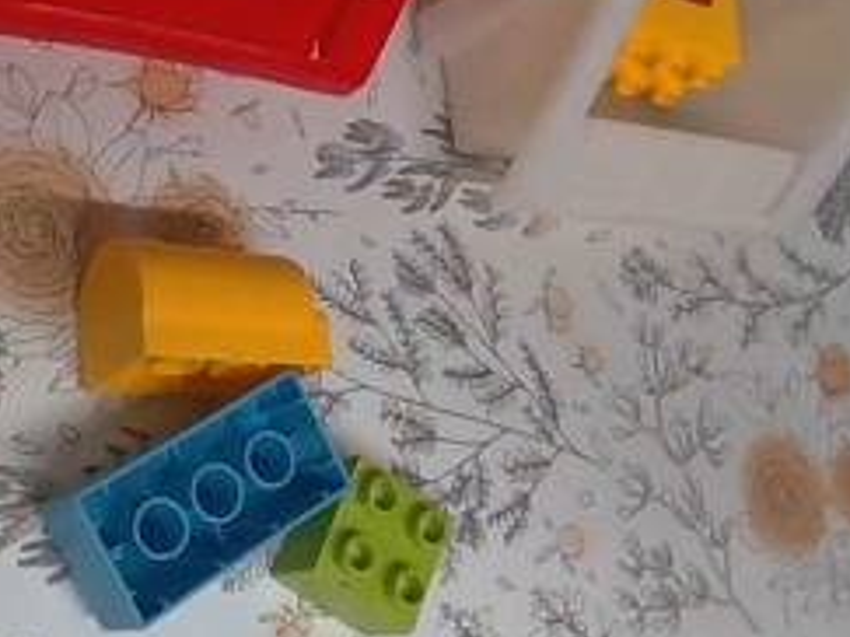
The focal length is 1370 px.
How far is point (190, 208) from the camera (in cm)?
33.6
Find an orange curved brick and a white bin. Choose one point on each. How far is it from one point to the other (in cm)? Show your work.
Orange curved brick: pixel (190, 309), depth ≈ 29.0 cm
White bin: pixel (697, 64), depth ≈ 41.2 cm
Difference in the image plane ≈ 16.4 cm
Depth difference = 41.2 − 29.0 = 12.2 cm
Total distance = √(difference in the image plane² + depth difference²) = √(16.4² + 12.2²) = 20.4 cm
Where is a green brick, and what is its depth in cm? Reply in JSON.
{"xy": [369, 551], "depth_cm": 31.7}
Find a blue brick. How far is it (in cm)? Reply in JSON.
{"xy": [197, 498], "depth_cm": 30.3}
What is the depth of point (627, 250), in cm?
42.0
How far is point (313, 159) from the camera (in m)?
0.36
